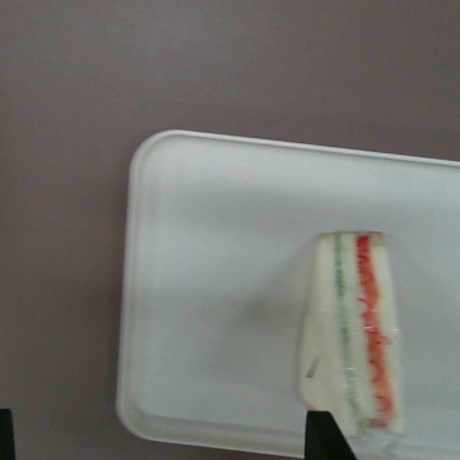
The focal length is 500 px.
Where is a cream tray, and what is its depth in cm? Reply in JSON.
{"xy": [222, 276], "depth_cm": 39.6}
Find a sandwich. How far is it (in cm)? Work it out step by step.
Location: (357, 334)
Endpoints: (342, 232), (352, 438)
Size in pixels = sqrt((352 - 342)^2 + (438 - 232)^2) = 206 px
True size ≈ 14.9 cm
Distance = focal length * true size / size in pixels = 500 * 14.9 / 206 = 36.2 cm
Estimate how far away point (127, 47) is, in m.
0.35
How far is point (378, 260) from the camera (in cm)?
36.3
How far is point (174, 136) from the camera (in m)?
0.36
